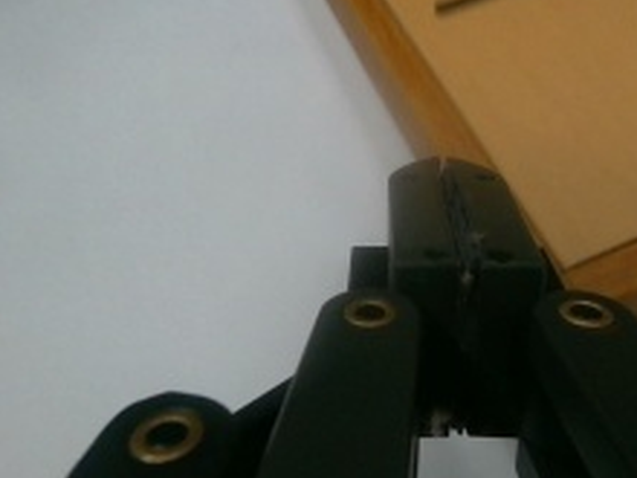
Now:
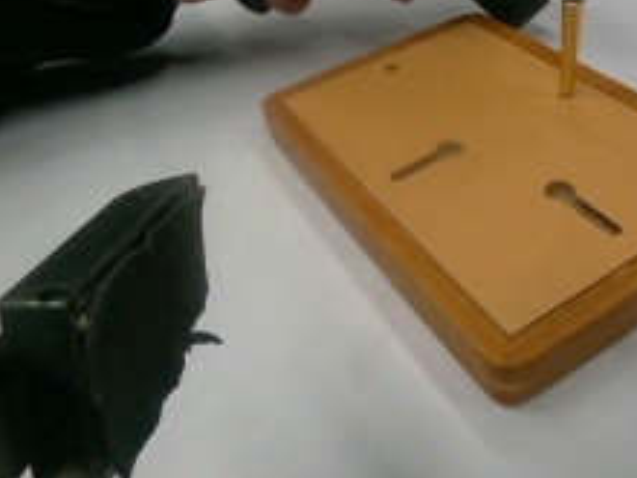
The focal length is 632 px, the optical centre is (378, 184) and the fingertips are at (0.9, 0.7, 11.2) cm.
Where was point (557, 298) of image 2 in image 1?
out of view
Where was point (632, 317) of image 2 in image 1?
out of view
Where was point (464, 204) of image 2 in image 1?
[528, 63]
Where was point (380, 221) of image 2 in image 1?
[410, 69]
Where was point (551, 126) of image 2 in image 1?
out of view
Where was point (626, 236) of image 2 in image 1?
out of view
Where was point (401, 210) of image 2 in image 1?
[441, 57]
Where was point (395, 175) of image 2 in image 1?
[442, 6]
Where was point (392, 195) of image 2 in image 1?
[433, 35]
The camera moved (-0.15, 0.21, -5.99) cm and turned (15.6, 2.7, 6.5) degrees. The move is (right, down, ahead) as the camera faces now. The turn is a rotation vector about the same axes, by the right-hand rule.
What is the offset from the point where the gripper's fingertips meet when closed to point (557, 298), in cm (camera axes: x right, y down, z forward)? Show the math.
In image 1: out of view, so can't triangulate
Estimated depth: about 17.9 cm
Right of the camera = (x - centre x) * depth / focal length = (557 - 378) * 17.9 / 632 = 5.1 cm
Down from the camera = (y - centre y) * depth / focal length = (298 - 184) * 17.9 / 632 = 3.2 cm
From the fingertips = (right, down, depth) - fingertips = (5.1, 3.2, 17.9) - (0.9, 0.7, 11.2) = (4.2, 2.5, 6.7) cm
Would closing now pinch that exact spot? no
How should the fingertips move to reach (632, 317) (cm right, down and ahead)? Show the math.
In image 1: out of view, so can't triangulate
Estimated depth: about 18.4 cm
Right of the camera = (x - centre x) * depth / focal length = (632 - 378) * 18.4 / 632 = 7.4 cm
Down from the camera = (y - centre y) * depth / focal length = (317 - 184) * 18.4 / 632 = 3.9 cm
From the fingertips = (right, down, depth) - fingertips = (7.4, 3.9, 18.4) - (0.9, 0.7, 11.2) = (6.5, 3.2, 7.2) cm
Would closing now pinch that exact spot? no
